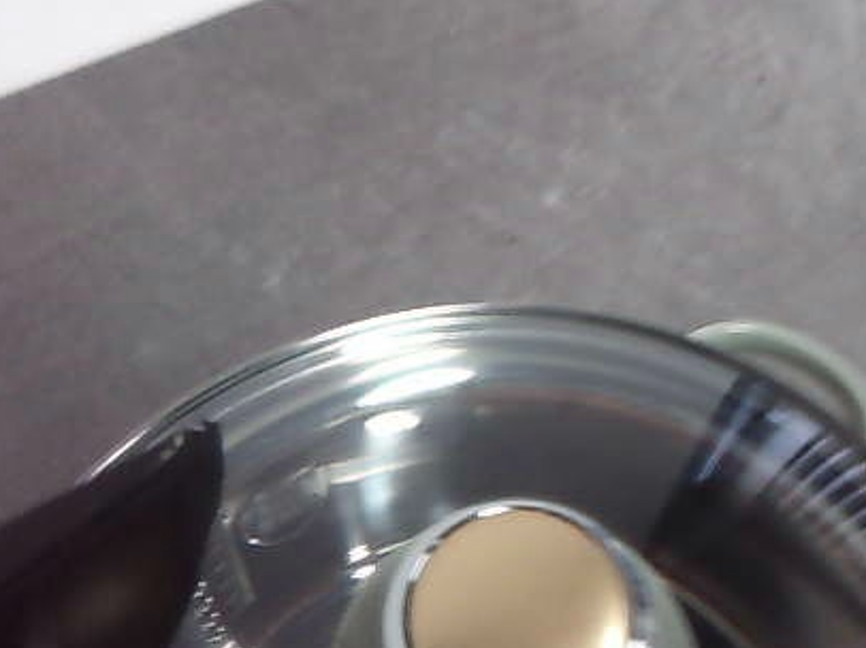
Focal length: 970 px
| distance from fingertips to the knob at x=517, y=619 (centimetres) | 5.8 |
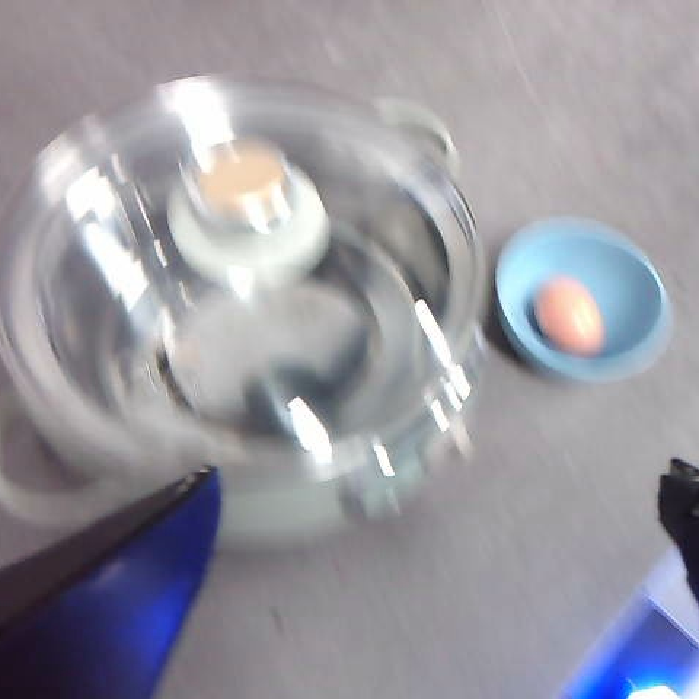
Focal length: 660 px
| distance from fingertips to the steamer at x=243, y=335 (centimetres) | 33.9 |
